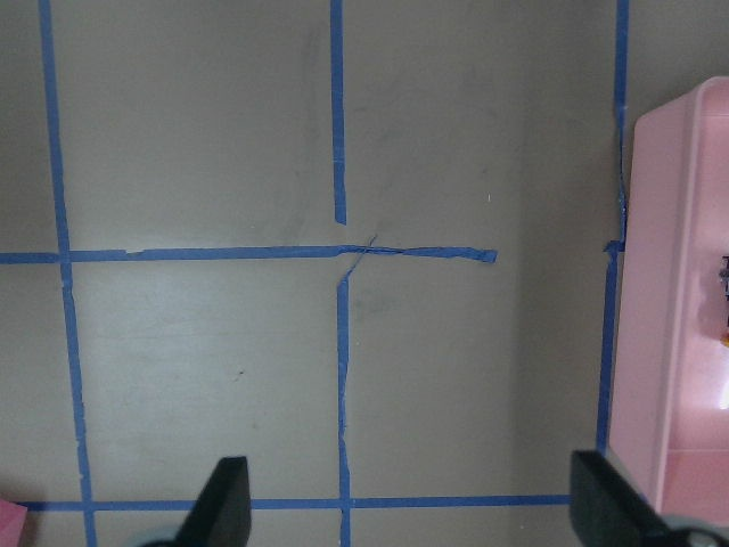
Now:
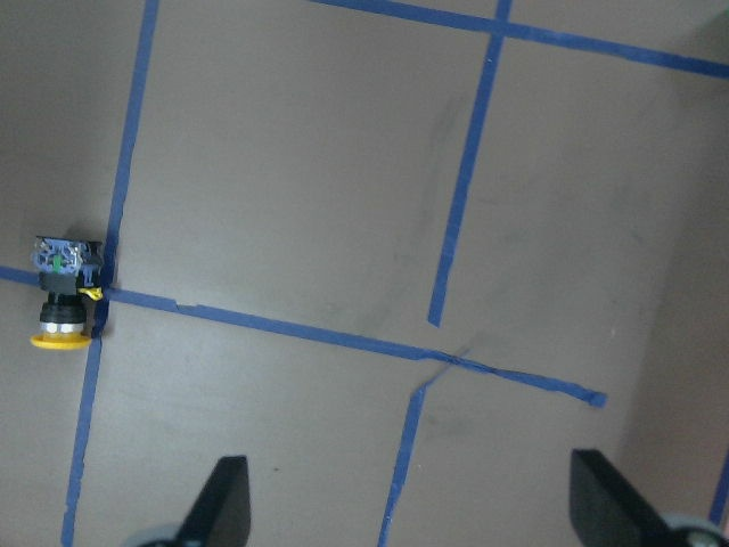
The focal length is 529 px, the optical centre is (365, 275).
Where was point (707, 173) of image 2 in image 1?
[538, 46]
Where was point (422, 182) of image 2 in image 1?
[304, 106]
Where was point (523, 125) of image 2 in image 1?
[376, 39]
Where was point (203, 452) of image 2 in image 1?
[178, 372]
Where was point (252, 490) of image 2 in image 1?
[226, 394]
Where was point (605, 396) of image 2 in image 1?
[495, 252]
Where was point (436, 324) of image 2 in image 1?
[343, 222]
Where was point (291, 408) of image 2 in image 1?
[241, 319]
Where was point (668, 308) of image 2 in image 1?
[530, 167]
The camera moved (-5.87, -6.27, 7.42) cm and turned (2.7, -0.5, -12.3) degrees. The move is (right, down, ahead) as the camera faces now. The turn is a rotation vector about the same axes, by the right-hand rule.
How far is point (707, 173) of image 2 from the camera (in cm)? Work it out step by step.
In image 1: (538, 46)
Lens distortion: small
Corrected for the turn = (538, 46) rotated by (-2.7, 0.5, 12.3) degrees = (582, 116)
Parallax in x = 582 - 707 = -125 px
Pixels from centre = 582 - 365 = 217 px
Depth = (focal length * move right - pixels from centre * move ahead) / parallax = (529 * (-5.87) - 217 * 7.42) / (-125) = (-3105.23 - 1610.14) / (-125) = -4715.37 / (-125) = 37.7 cm
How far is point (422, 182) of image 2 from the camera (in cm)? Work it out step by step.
In image 1: (304, 106)
Lens distortion: small
Corrected for the turn = (304, 106) rotated by (-2.7, 0.5, 12.3) degrees = (344, 125)
Parallax in x = 344 - 422 = -78 px
Pixels from centre = 344 - 365 = -21 px
Depth = (focal length * move right - pixels from centre * move ahead) / parallax = (529 * (-5.87) - (-21) * 7.42) / (-78) = (-3105.23 - (-155.82)) / (-78) = -2949.41 / (-78) = 37.8 cm
